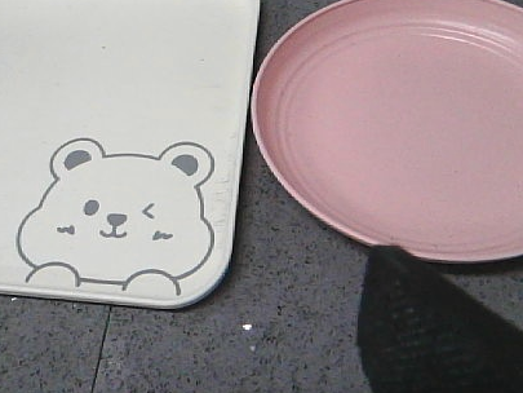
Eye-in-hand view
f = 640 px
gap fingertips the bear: 25.5 centimeters.
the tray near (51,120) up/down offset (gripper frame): Down: 7.8 centimeters.
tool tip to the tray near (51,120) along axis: 30.3 centimeters.
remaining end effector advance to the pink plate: 26.5 centimeters.
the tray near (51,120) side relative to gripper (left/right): Left.
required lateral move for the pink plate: Right.
